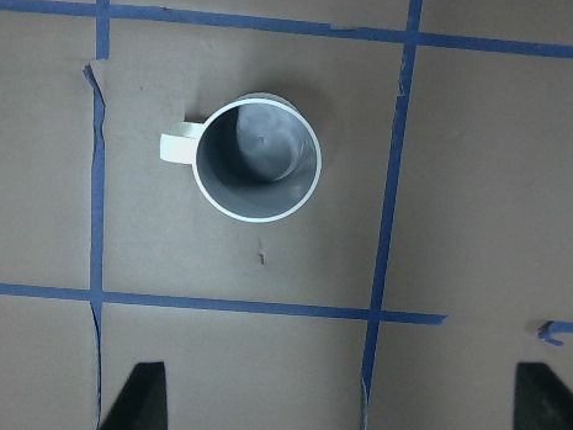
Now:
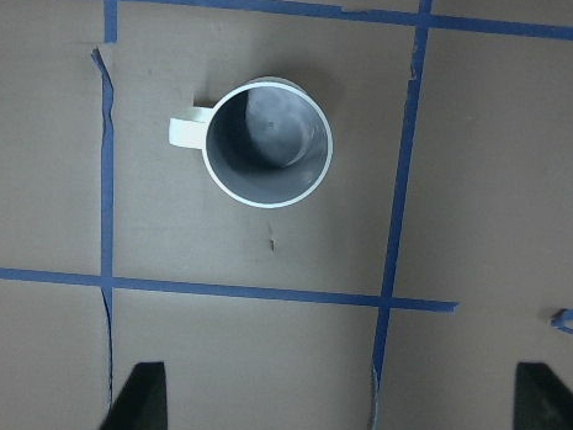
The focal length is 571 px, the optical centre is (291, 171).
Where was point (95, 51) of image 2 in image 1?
[87, 67]
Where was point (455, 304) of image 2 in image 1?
[443, 317]
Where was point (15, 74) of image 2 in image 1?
[7, 90]
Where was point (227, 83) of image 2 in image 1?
[218, 99]
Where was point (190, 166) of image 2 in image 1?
[180, 181]
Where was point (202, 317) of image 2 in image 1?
[192, 331]
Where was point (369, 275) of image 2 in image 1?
[358, 288]
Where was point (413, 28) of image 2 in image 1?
[401, 46]
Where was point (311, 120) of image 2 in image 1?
[300, 135]
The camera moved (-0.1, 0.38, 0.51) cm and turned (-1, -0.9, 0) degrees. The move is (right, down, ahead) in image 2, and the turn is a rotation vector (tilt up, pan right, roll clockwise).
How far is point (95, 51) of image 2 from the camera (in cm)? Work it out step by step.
Match in image 1: (87, 67)
Lens distortion: small
With the camera's turn undone = (87, 67) rotated by (1, 0.9, 0) degrees = (96, 57)
Shift in y = 57 - 51 = 6 px, too small to triangulate
Depth by eye ≈ 44.5 cm
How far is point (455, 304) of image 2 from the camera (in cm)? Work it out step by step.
Match in image 1: (443, 317)
Lens distortion: small
With the camera's turn undone = (443, 317) rotated by (1, 0.9, 0) degrees = (452, 307)
Shift in x = 452 - 455 = -3 px, too small to triangulate
Depth by eye ≈ 49.8 cm
